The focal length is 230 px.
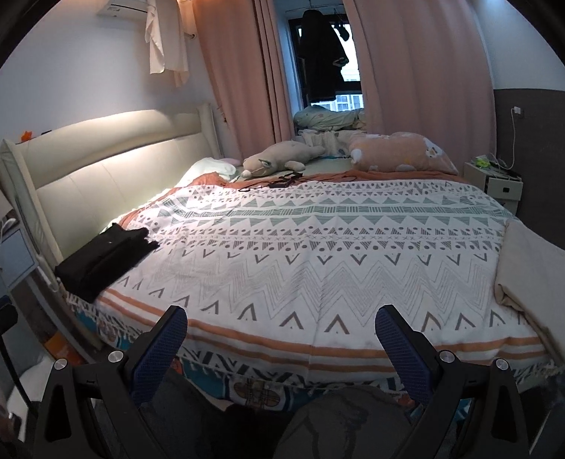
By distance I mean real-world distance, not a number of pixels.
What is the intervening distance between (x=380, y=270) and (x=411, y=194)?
499 millimetres

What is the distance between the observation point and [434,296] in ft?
1.145

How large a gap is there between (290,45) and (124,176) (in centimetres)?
199.9

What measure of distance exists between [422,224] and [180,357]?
2.432 feet

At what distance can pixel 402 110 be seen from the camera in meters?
1.484

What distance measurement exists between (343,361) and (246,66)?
212.5cm

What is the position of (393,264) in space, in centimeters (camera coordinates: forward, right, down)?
(46.5, 24.5, 7.5)

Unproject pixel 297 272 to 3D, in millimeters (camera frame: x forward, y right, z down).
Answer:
(502, 33, 94)

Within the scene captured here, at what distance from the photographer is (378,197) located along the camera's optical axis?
2.680ft

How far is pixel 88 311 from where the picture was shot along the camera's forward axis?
1.730 ft

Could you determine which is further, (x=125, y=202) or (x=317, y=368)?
(x=125, y=202)

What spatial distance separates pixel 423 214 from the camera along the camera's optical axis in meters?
0.638

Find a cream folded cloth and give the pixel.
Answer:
(539, 280)

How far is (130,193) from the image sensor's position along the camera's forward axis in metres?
1.057

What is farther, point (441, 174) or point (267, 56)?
point (267, 56)

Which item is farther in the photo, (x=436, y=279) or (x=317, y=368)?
(x=436, y=279)

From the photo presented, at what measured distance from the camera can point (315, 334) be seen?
0.345 meters

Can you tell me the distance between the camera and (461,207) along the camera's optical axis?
2.066ft
